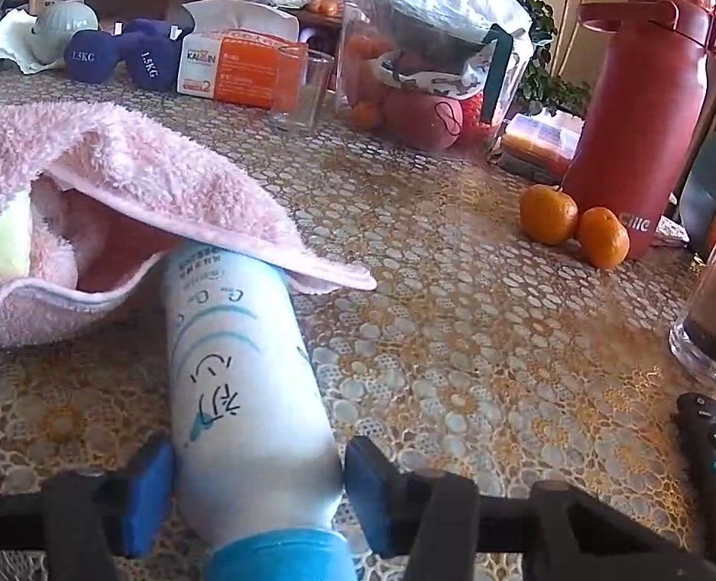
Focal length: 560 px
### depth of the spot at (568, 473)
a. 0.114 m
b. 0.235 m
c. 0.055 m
b

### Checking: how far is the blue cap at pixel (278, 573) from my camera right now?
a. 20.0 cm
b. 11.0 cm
b

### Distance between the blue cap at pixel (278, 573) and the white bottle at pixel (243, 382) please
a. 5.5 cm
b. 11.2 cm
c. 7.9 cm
a

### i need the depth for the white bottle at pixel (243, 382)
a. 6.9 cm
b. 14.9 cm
b

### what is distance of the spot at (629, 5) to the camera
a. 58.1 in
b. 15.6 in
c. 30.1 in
b

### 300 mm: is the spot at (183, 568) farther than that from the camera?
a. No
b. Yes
a

